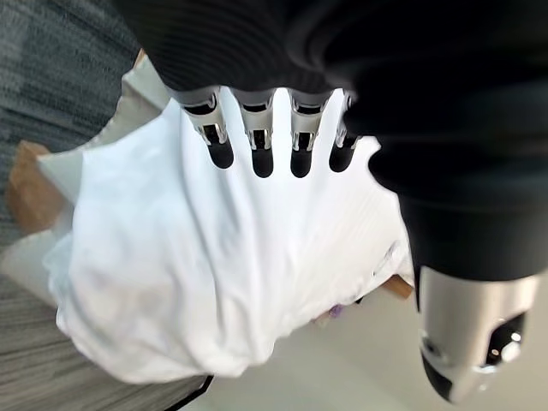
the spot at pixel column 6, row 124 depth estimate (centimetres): 49.0
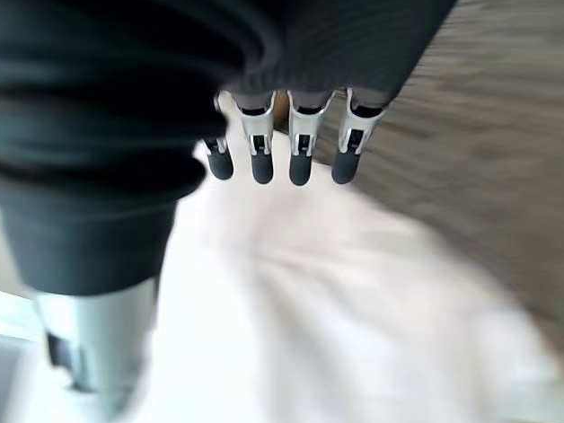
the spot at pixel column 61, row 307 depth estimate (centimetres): 7.3
